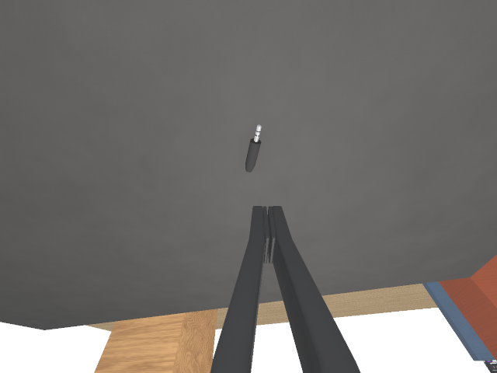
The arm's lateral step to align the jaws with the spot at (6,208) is 0.29 m to the left.
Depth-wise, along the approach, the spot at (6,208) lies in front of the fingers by 0.08 m.
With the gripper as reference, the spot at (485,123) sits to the right.
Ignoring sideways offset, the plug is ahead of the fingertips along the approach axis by 0.06 m.
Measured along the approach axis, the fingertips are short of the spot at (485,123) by 0.08 m.
